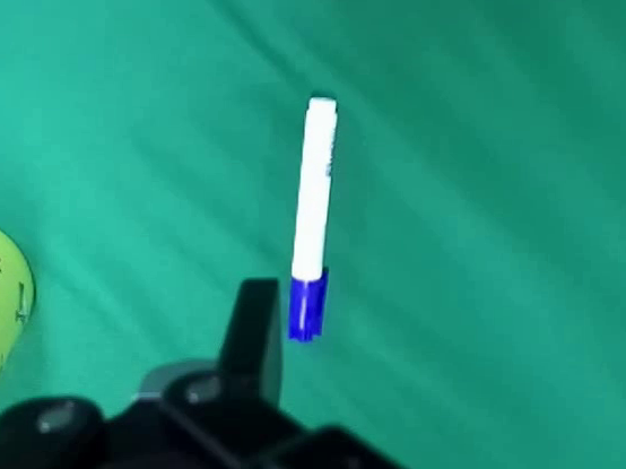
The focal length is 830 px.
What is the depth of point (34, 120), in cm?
40.2
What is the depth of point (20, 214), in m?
0.416
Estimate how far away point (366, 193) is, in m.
0.438
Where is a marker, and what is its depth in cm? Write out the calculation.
Pixel: (321, 119)
Endpoints: (305, 341), (319, 98)
Span in the image = √((319 - 305)² + (341 - 98)²) = 243 px
True span ≈ 13.1 cm
Depth = focal length · true span / span in the image = 830 · 13.1 / 243 = 44.7 cm
